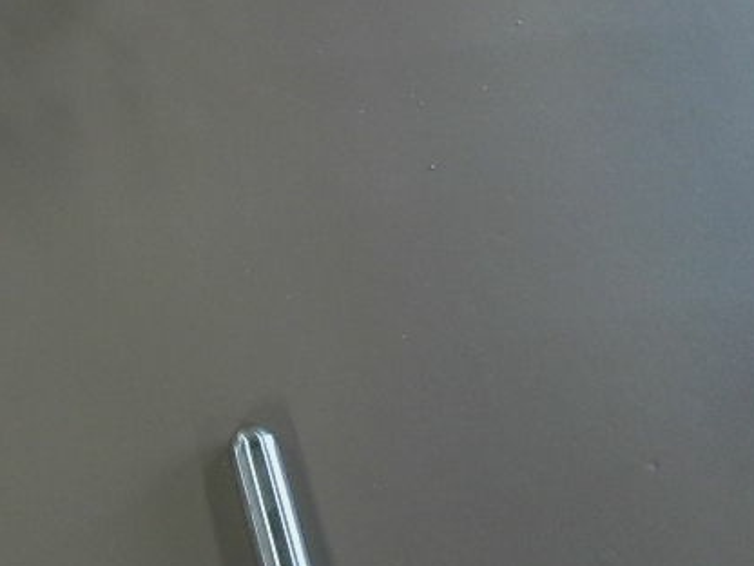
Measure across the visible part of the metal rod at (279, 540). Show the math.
Actual size: about 2.1 cm
Edge pixels: (256, 547), (302, 535)
Size in pixels = sqrt((302 - 256)^2 + (547 - 535)^2) = 48 px
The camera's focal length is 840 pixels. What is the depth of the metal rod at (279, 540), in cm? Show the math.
Distance = focal length * actual size / size in pixels = 840 * 2.1 / 48 = 36.8 cm
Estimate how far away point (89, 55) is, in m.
0.455
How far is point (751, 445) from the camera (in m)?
0.435
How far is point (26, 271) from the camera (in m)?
0.418
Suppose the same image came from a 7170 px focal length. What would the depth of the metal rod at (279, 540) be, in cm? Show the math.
Distance = focal length * actual size / size in pixels = 7170 * 2.1 / 48 = 313.7 cm
